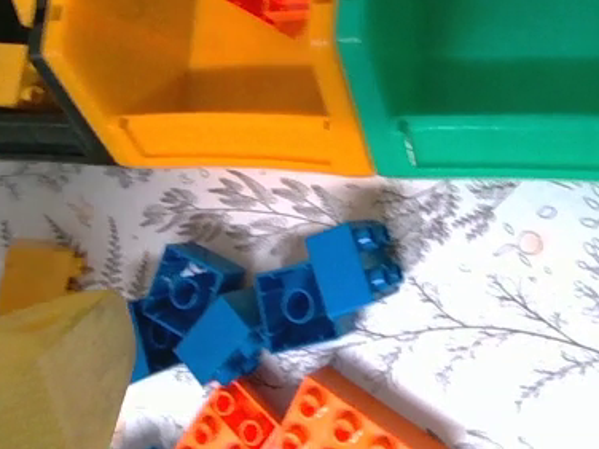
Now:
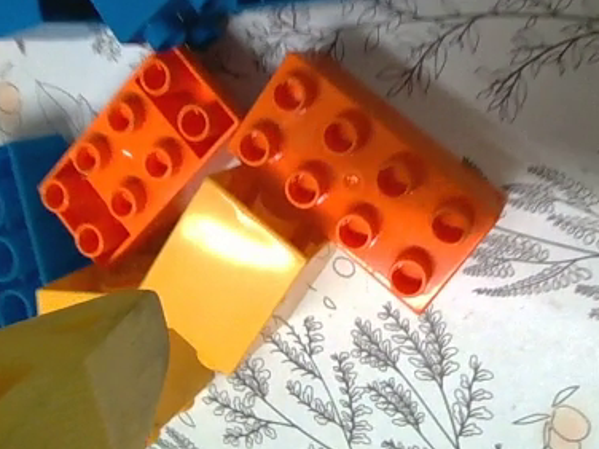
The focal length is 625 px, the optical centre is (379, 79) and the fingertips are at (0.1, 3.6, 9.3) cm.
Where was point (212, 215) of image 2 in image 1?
out of view
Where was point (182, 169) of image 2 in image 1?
out of view
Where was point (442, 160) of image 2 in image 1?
[410, 435]
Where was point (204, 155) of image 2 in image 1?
out of view
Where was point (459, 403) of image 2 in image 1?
out of view
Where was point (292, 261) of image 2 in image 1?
out of view
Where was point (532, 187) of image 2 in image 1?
[472, 444]
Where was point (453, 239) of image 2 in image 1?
out of view
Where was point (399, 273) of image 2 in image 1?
out of view
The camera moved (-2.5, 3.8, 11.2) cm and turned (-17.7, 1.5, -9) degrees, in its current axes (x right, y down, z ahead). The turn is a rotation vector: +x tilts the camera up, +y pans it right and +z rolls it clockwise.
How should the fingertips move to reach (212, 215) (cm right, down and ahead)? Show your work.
Match in image 1: out of view, so can't triangulate
Depth ~ 14.5 cm
Right of the camera = (x - centre x) * depth / focal length = (212 - 379) * 14.5 / 625 = -3.9 cm
Down from the camera = (y - centre y) * depth / focal length = (215 - 79) * 14.5 / 625 = 3.2 cm
Offset = (right, down, depth) - fingertips = (-3.9, 3.2, 14.5) - (0.1, 3.6, 9.3) = (-4.0, -0.4, 5.2) cm
Would closing now pinch that exact spot? no
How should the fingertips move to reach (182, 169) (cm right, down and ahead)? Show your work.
Match in image 1: out of view, so can't triangulate
Depth ~ 16.3 cm
Right of the camera = (x - centre x) * depth / focal length = (182 - 379) * 16.3 / 625 = -5.1 cm
Down from the camera = (y - centre y) * depth / focal length = (169 - 79) * 16.3 / 625 = 2.3 cm
Offset = (right, down, depth) - fingertips = (-5.1, 2.3, 16.3) - (0.1, 3.6, 9.3) = (-5.2, -1.3, 7.0) cm
Would closing now pinch that exact spot? no
